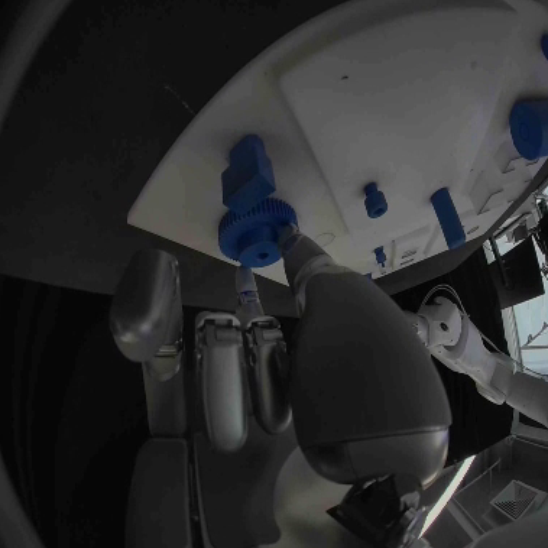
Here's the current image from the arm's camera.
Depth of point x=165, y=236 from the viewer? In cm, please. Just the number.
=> 13.2
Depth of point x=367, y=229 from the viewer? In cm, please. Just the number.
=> 15.3
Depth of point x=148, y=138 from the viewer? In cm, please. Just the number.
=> 7.7
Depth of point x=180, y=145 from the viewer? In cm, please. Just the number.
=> 8.1
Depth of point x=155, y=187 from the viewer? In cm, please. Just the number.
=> 9.6
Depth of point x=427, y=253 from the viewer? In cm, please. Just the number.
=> 27.3
